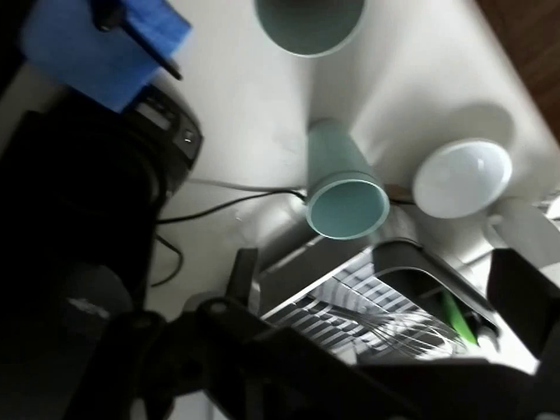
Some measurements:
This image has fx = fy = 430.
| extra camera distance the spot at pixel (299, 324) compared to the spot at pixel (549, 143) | 8.4 inches |
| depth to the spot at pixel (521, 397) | 2.9 inches |
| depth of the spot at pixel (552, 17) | 55.4 inches |
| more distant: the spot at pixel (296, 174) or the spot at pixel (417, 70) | the spot at pixel (296, 174) |
